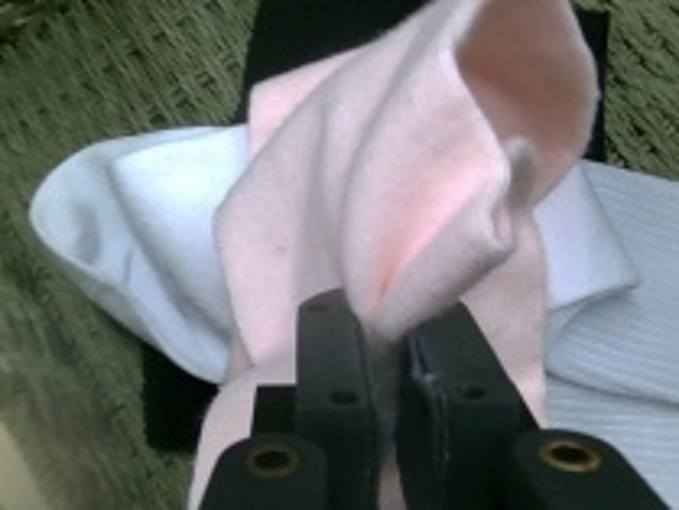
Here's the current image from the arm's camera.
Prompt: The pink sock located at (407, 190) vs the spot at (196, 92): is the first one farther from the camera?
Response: No.

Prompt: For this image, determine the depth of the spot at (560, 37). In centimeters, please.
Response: It's 10.4 cm away.

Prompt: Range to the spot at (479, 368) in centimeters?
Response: Looks like 8.5 cm.

